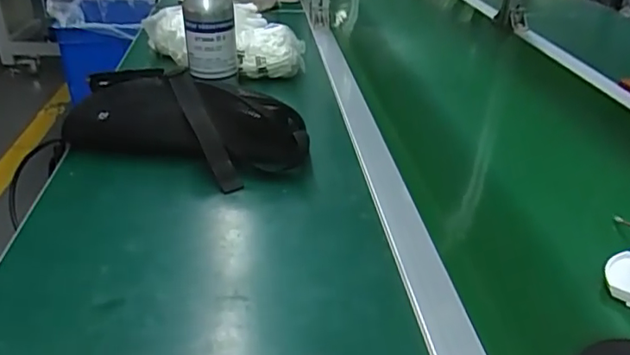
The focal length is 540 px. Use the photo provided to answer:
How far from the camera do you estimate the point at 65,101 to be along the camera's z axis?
2.614 meters

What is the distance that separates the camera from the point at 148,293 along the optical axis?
435 mm

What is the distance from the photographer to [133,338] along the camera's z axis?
1.307 feet

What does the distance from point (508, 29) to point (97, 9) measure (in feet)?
5.052

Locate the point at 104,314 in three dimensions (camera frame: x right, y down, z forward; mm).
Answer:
(-163, 107, 420)

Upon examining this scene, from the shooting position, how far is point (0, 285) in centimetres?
44.4

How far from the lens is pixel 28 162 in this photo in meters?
0.667

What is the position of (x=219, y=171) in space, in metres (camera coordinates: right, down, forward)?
(-0.105, -0.007, 0.596)

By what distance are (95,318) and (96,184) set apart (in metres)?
0.213

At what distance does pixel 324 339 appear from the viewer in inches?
15.93

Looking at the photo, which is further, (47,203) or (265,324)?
(47,203)

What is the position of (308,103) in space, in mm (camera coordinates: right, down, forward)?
(-10, -111, 808)

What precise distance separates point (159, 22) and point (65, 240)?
53.5 cm

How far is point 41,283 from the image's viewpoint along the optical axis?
17.70 inches

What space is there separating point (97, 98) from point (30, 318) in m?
0.320

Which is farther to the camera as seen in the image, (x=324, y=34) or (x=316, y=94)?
(x=324, y=34)

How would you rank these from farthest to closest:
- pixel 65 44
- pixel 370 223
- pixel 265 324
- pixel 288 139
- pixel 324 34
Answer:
pixel 65 44 → pixel 324 34 → pixel 288 139 → pixel 370 223 → pixel 265 324

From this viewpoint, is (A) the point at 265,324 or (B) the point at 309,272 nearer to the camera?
(A) the point at 265,324

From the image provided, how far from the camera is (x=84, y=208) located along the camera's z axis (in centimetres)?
54.8

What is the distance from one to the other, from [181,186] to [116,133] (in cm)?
13.6

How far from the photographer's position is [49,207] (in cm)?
54.5

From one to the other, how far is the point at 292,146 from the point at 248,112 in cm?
6.8

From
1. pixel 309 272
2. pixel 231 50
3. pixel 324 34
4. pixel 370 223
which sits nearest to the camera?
pixel 309 272
